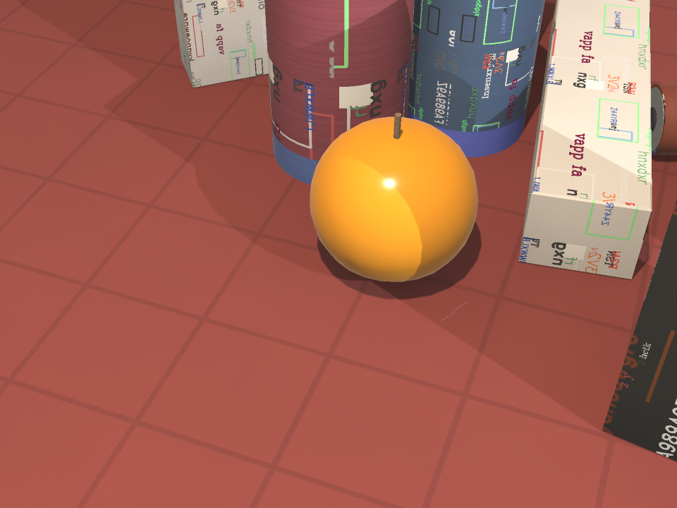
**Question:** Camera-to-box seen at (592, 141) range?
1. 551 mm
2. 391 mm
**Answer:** 2

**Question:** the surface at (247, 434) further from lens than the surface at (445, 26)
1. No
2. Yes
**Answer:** 1

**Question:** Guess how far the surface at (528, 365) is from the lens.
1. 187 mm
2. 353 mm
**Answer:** 2

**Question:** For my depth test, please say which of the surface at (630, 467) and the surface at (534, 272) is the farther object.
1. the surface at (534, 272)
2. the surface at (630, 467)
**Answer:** 1

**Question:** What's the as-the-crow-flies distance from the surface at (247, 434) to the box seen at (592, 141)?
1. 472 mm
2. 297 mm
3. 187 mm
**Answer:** 3

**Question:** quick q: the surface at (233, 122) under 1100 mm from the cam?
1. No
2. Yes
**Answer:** 2

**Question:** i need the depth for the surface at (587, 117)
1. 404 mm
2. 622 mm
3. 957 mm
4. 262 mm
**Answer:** 1

